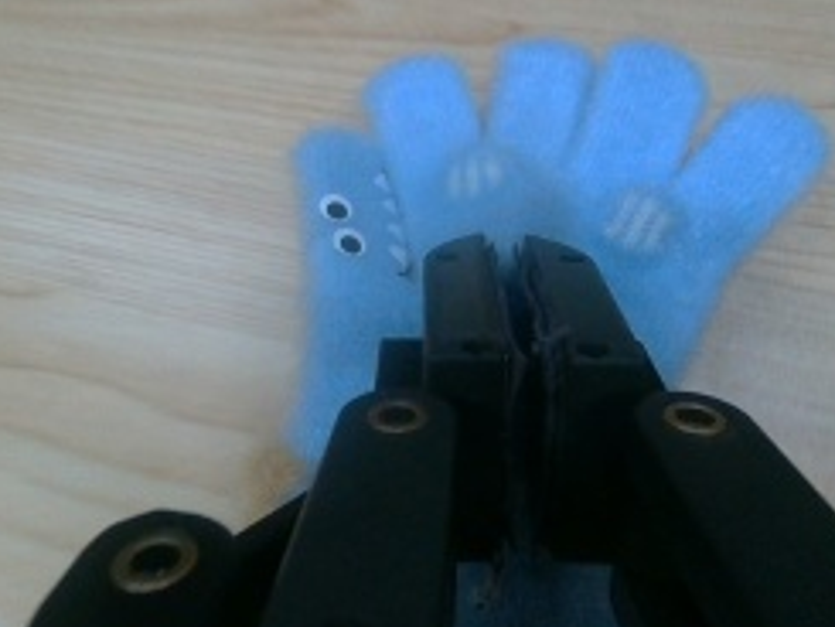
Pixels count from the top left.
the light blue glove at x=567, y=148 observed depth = 15.9 cm.
